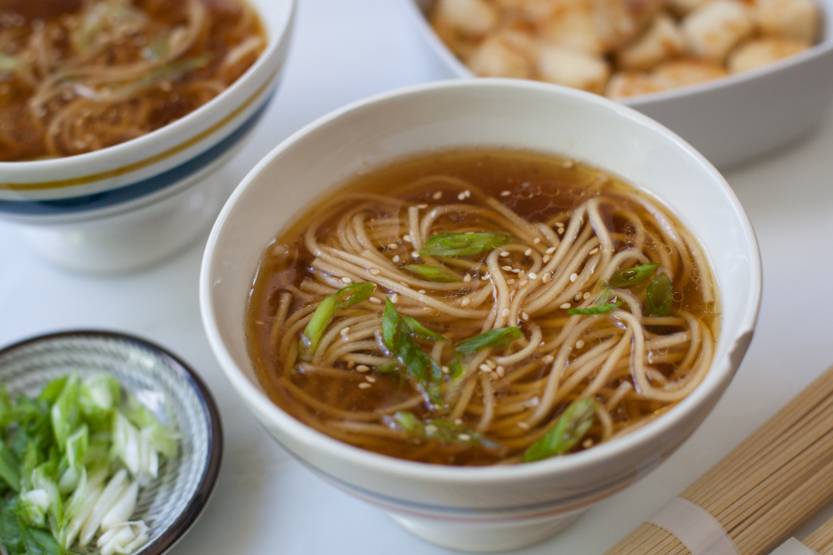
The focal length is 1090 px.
the sliced green onion at (464, 243) physical width (cm): 0.6
longest extent of the sliced green onion at (464, 243) (cm): 2.7
